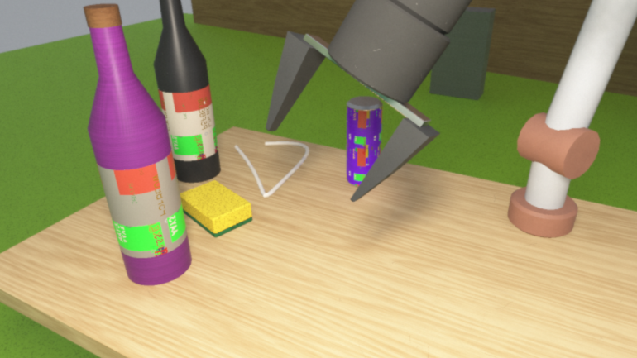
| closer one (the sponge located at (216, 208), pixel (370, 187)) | Pixel (370, 187) |
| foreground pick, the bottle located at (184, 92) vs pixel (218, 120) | The bottle located at (184, 92) |
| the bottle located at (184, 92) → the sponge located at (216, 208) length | 18.5 cm |
